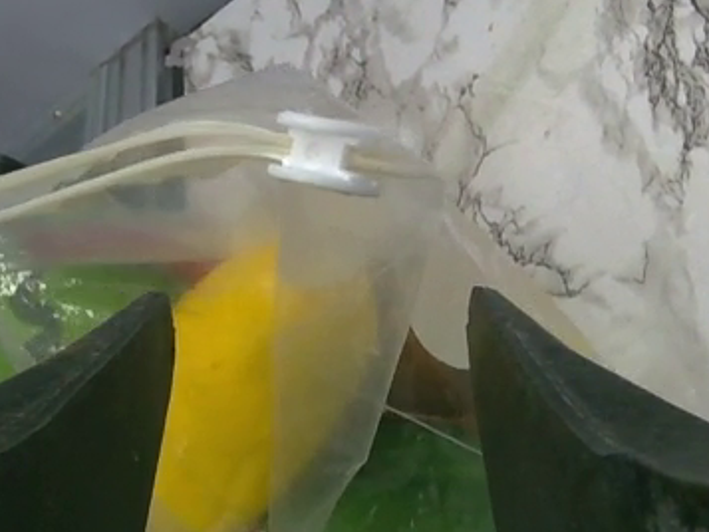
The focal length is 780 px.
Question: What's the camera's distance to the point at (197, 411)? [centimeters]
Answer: 19.0 centimeters

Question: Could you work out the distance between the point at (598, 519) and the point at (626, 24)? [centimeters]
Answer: 34.3 centimeters

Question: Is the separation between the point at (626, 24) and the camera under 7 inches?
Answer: Nope

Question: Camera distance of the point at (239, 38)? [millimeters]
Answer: 593 millimeters

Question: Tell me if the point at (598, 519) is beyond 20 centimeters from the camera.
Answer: Nope

